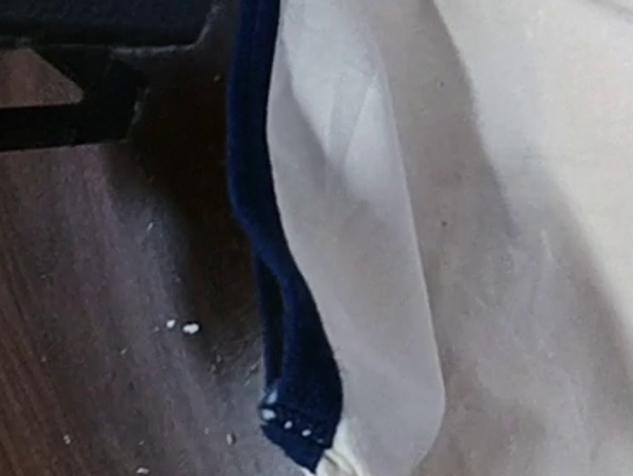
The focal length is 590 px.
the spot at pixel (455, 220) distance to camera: 5 inches
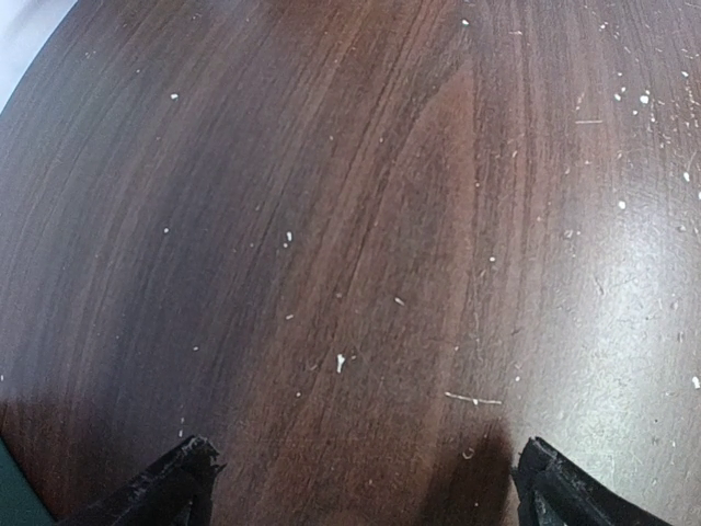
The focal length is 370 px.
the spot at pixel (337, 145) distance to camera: 5 inches
